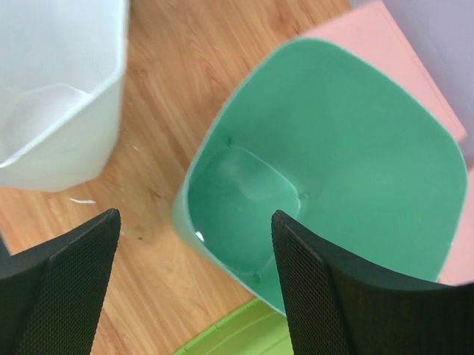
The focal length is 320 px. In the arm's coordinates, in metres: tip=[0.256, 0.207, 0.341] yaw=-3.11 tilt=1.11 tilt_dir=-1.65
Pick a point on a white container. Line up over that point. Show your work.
White container: at (10, 64)
Going straight down, the gripper lands at: (151, 238)
Error right in the picture: about -0.185 m
Error up in the picture: about 0.203 m
Picture right, in the arm's axes = (cos(yaw), sin(yaw)) = (cos(-3.11), sin(-3.11)) = (-1.000, -0.032)
Picture up, in the arm's axes = (-sin(yaw), cos(yaw)) = (0.032, -1.000)
Move = error right * picture right + error up * picture up = -0.185 * (-1.000, -0.032) + 0.203 * (0.032, -1.000) = (0.191, -0.197) m
New position = tip + move = (0.256, 0.207) + (0.191, -0.197) = (0.447, 0.010) m
Length of the move = sqrt(0.191^2 + (-0.197)^2) = 0.274 m
Lined up before the move (within 0.02 m)? 0.274 >= 0.02, so no
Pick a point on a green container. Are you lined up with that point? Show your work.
Green container: at (326, 149)
Going straight down, the gripper lands at: (151, 238)
Error right in the picture: about 0.200 m
Error up in the picture: about 0.107 m
Picture right, in the arm's axes = (cos(yaw), sin(yaw)) = (cos(-3.11), sin(-3.11)) = (-1.000, -0.032)
Picture up, in the arm's axes = (-sin(yaw), cos(yaw)) = (0.032, -1.000)
Move = error right * picture right + error up * picture up = 0.200 * (-1.000, -0.032) + 0.107 * (0.032, -1.000) = (-0.197, -0.113) m
New position = tip + move = (0.256, 0.207) + (-0.197, -0.113) = (0.059, 0.094) m
Length of the move = sqrt((-0.197)^2 + (-0.113)^2) = 0.227 m
Lined up (within 0.02 m)? 0.227 >= 0.02, so no
